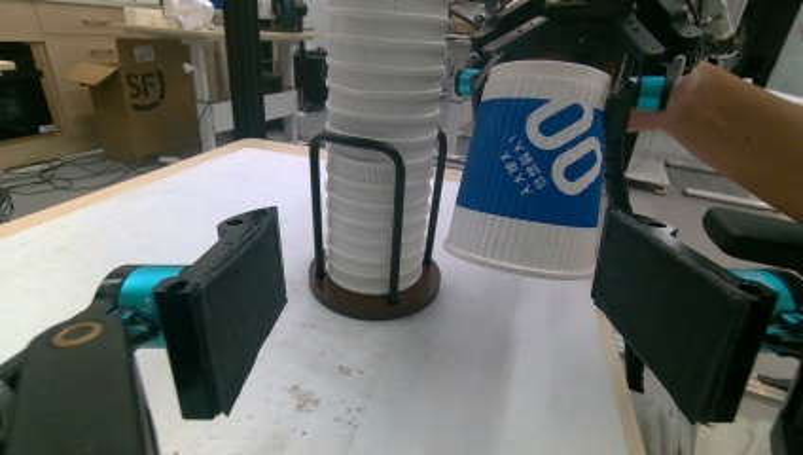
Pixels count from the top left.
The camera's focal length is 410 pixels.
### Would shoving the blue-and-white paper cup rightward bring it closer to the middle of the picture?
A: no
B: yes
A

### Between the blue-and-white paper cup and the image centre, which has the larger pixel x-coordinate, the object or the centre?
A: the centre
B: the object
B

